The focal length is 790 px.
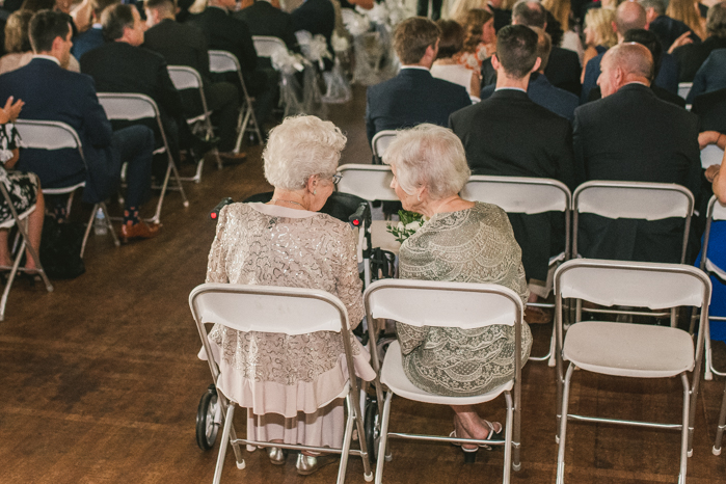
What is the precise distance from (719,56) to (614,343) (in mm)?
3302

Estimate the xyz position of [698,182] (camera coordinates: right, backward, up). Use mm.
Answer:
(1642, -3867, 292)

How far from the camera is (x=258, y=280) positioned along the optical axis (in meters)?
2.55

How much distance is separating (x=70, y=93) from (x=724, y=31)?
4.74m

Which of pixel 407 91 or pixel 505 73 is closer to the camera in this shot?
pixel 505 73

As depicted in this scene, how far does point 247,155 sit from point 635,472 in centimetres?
488

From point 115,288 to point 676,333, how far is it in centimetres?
307

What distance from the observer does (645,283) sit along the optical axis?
2571mm

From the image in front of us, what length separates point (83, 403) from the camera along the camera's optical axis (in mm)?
3423

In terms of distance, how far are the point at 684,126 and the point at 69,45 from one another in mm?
3565

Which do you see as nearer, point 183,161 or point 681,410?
point 681,410

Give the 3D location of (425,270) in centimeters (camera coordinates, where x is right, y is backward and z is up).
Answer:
(20, -256, -9)

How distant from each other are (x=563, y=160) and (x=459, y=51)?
2.21 metres

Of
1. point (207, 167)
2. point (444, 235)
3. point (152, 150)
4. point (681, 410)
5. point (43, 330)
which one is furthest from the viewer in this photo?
point (207, 167)

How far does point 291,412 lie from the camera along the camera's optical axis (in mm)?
2636

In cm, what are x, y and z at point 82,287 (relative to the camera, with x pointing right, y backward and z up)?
(-164, -458, -26)

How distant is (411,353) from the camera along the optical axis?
2.70m

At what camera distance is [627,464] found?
9.79 ft

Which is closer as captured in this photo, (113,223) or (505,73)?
(505,73)

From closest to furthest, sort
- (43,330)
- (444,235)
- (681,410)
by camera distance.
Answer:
1. (444,235)
2. (681,410)
3. (43,330)

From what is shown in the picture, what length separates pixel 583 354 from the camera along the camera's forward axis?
277 cm

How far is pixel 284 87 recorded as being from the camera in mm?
8053

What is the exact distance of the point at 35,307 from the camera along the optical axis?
14.2ft
